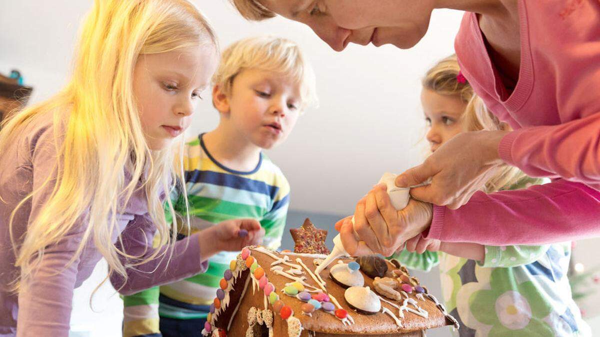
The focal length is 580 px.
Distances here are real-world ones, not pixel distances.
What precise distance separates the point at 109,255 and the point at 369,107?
1.57 meters

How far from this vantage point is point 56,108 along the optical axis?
3.01 ft

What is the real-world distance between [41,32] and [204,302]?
4.34 ft

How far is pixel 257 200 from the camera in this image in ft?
4.74

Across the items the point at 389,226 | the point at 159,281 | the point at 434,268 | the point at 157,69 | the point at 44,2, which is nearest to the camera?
the point at 389,226

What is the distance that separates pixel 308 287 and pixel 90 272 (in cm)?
45

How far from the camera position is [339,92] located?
2.26m

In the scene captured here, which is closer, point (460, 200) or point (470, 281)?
point (460, 200)

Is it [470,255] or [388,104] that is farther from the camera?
[388,104]

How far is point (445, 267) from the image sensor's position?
136cm

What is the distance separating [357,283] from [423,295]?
13 cm

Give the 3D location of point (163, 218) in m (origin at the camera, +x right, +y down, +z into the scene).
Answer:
(-0.25, 0.09, 1.07)

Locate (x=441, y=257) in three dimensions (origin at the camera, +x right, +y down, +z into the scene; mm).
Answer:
(342, 216, 1391)

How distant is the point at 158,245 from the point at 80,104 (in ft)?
1.15

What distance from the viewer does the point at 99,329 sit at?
6.17 feet

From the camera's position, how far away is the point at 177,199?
4.33 ft

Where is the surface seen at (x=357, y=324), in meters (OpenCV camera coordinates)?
(0.08, 0.21, 0.77)

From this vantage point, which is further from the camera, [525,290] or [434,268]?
[434,268]

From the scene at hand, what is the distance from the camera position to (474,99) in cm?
123

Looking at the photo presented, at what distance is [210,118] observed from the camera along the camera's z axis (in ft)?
7.96

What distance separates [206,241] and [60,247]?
1.18ft

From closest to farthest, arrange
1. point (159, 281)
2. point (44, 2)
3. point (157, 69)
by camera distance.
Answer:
point (157, 69), point (159, 281), point (44, 2)

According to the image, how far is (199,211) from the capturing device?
138 cm
